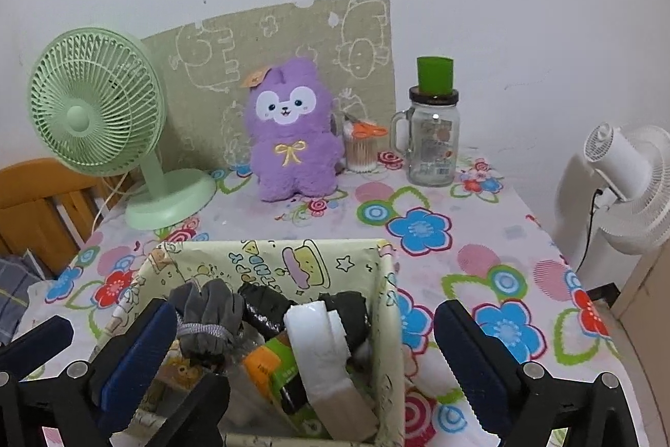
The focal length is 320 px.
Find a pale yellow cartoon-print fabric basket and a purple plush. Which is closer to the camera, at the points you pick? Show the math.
Pale yellow cartoon-print fabric basket: at (302, 269), depth ≈ 24.1 cm
Purple plush: at (297, 151), depth ≈ 43.5 cm
Depths: 24.1 < 43.5
Answer: pale yellow cartoon-print fabric basket
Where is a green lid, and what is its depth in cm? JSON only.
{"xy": [434, 68], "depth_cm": 35.8}
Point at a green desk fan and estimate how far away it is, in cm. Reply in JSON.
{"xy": [97, 103], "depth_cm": 29.9}
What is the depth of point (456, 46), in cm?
44.7
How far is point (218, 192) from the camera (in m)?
0.521
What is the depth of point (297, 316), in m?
0.184
